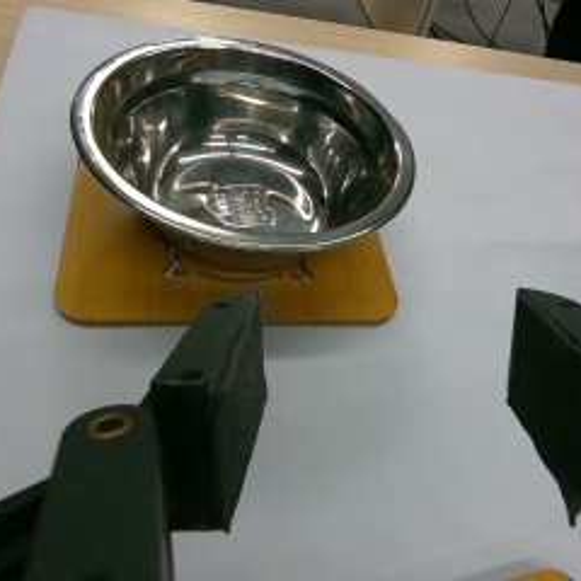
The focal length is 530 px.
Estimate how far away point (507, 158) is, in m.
0.35
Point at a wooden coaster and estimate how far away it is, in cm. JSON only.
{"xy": [119, 286], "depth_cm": 20.7}
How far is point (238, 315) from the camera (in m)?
0.09
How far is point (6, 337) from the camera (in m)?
0.18
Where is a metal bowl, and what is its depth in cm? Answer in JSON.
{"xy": [250, 151], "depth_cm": 26.3}
